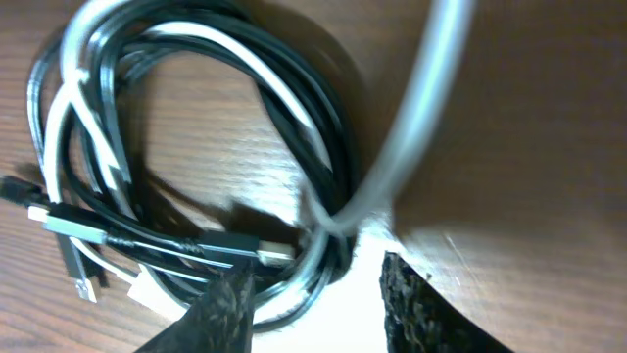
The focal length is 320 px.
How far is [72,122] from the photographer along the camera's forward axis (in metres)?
0.127

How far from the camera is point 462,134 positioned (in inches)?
3.69

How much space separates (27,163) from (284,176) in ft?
0.410

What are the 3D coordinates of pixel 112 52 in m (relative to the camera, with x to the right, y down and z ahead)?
(-0.066, -0.041, 0.105)

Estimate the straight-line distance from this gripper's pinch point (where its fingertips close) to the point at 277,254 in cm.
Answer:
2.3

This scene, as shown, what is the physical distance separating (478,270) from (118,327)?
0.547 ft

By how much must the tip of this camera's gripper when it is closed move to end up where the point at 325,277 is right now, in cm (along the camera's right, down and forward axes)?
(0.5, 0.1, 1.6)

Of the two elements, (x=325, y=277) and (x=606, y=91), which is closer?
(x=606, y=91)

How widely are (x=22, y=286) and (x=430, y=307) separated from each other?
21.1 cm

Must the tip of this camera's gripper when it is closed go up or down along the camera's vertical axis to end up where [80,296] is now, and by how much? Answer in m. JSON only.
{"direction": "down", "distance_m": 0.026}

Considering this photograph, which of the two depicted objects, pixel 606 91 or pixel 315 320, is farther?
pixel 315 320

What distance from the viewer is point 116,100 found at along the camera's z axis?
0.382 feet

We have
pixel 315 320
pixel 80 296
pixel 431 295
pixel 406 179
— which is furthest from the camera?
pixel 80 296

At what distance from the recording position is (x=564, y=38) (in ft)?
0.268

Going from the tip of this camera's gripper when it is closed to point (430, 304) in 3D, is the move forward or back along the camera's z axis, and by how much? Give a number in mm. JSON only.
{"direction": "back", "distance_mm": 30}

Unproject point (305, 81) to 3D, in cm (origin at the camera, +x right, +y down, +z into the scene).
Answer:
(-0.2, -2.8, 9.6)

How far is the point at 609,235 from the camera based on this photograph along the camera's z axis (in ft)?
0.297

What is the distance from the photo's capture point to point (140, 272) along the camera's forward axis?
142mm

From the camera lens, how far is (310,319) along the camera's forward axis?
0.411ft

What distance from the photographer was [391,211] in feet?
0.346

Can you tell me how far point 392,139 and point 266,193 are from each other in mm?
48

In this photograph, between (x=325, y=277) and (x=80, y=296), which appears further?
(x=80, y=296)

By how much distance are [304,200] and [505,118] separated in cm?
6.7

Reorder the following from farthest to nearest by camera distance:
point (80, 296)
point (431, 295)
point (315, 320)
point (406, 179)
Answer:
point (80, 296) → point (315, 320) → point (406, 179) → point (431, 295)

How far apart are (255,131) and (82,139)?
0.226ft

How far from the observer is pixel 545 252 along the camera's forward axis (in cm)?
9.6

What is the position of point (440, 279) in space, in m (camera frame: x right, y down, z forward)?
(0.044, 0.035, 0.107)
